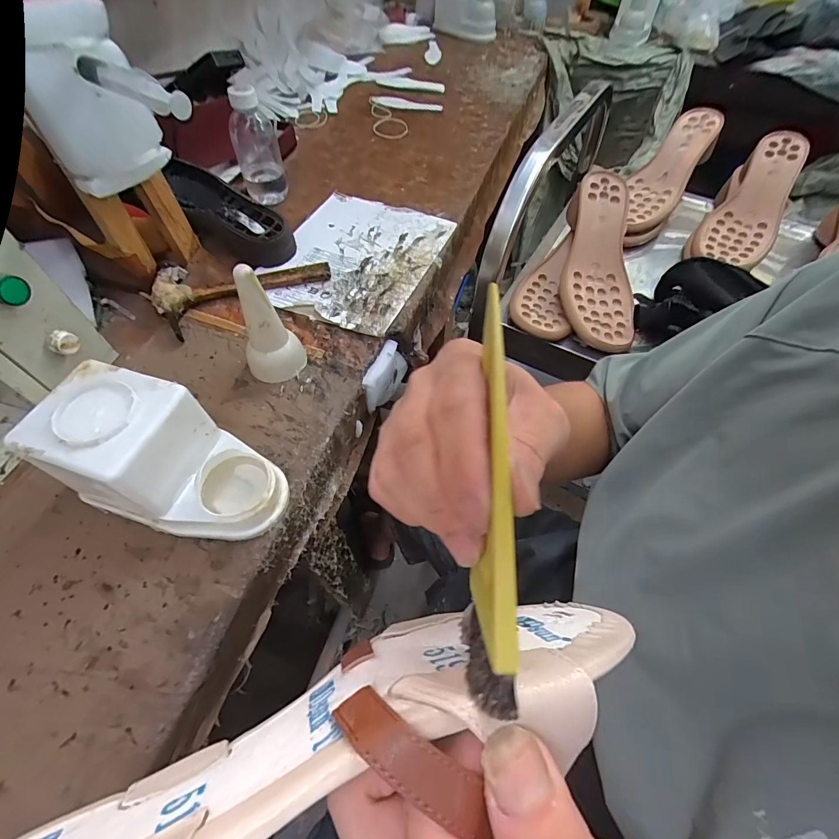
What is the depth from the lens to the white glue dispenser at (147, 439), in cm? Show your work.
Edge pixels: (53, 389), (262, 532)
Actual span across the view ≈ 23.5 cm
Span in the image = √((262 - 53)² + (532 - 389)²) = 253 px
Focal length ≈ 410 px
Depth = focal length × actual span / span in the image = 410 × 23.5 / 253 = 38.1 cm
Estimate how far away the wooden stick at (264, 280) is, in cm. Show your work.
Edge pixels: (185, 301), (330, 271)
Actual span across the view ≈ 21.2 cm
Span in the image = √((330 - 185)² + (301 - 271)²) = 148 px
Depth = focal length × actual span / span in the image = 410 × 21.2 / 148 = 58.7 cm
